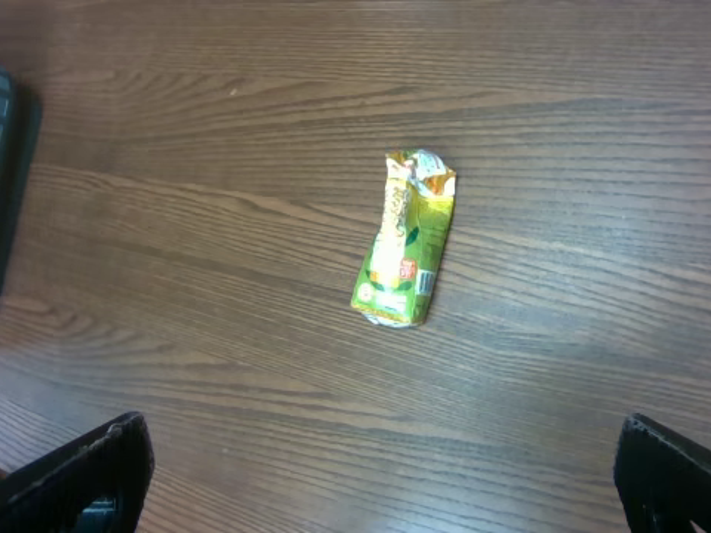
The green packet at <393, 289> — depth, in cm? Around 37.0cm.
